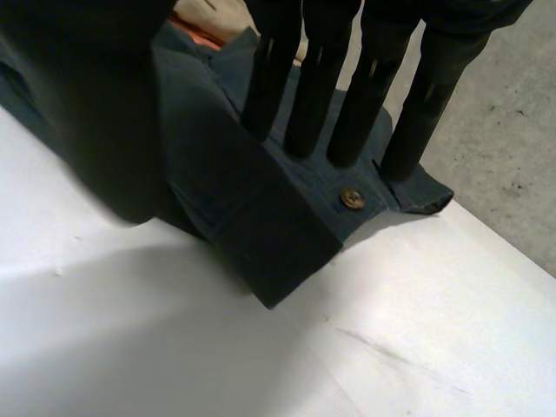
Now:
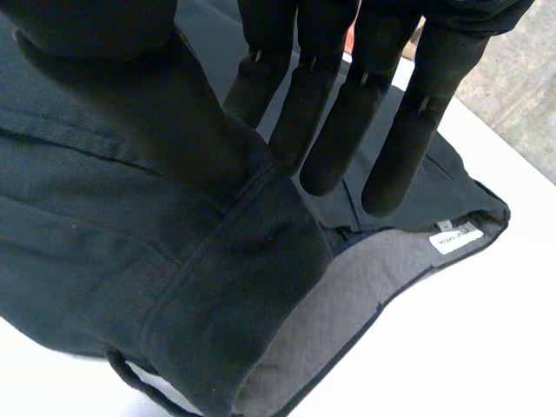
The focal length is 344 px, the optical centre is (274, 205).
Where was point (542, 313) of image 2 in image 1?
[476, 309]
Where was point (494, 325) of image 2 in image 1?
[440, 328]
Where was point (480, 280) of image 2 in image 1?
[415, 280]
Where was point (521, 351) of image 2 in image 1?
[471, 353]
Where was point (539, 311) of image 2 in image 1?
[473, 308]
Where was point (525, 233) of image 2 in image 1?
[440, 234]
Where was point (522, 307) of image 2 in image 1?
[459, 306]
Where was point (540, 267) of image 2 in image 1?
[461, 265]
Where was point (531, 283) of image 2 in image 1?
[459, 281]
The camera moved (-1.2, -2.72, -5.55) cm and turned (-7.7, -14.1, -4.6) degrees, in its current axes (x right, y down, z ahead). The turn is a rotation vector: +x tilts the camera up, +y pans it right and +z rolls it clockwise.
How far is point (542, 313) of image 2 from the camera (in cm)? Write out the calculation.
Match in image 1: (476, 309)
Lens distortion: small
Without the rotation = (476, 309) rotated by (7.7, 14.1, 4.6) degrees = (591, 297)
Disparity in x = 591 - 542 = 49 px
Pixels from centre = 591 - 274 = 317 px
Depth = (focal length * move right - pixels from centre * move ahead) / disparity = (344 * (-1.2) - 317 * (-5.55)) / 49 = (-412.8 - (-1759.35)) / 49 = 1346.55 / 49 = 27.5 cm
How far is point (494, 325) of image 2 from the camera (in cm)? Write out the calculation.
Match in image 1: (440, 328)
Lens distortion: small
Without the rotation = (440, 328) rotated by (7.7, 14.1, 4.6) degrees = (539, 311)
Disparity in x = 539 - 494 = 45 px
Pixels from centre = 539 - 274 = 265 px
Depth = (focal length * move right - pixels from centre * move ahead) / disparity = (344 * (-1.2) - 265 * (-5.55)) / 45 = (-412.8 - (-1470.75)) / 45 = 1057.95 / 45 = 23.5 cm
